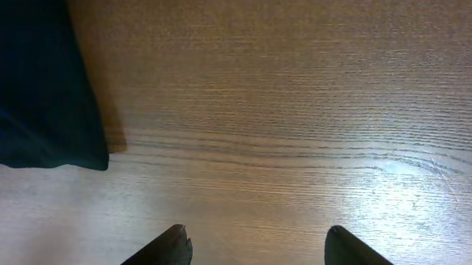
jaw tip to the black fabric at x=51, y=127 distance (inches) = 9
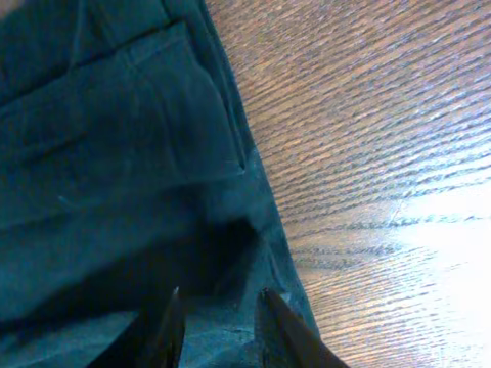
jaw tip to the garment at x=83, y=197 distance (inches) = 3
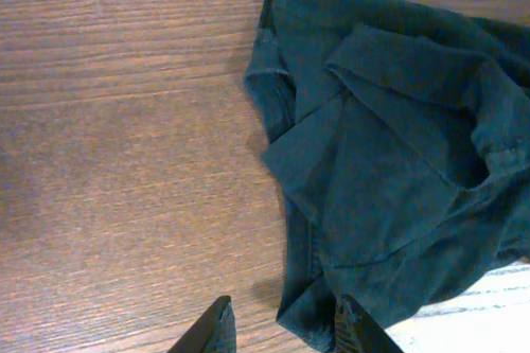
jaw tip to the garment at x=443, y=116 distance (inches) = 6
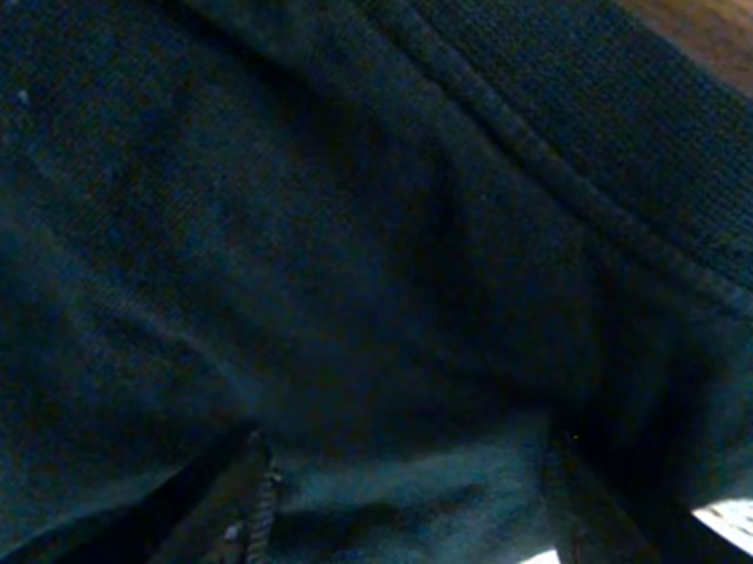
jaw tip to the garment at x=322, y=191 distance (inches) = 2
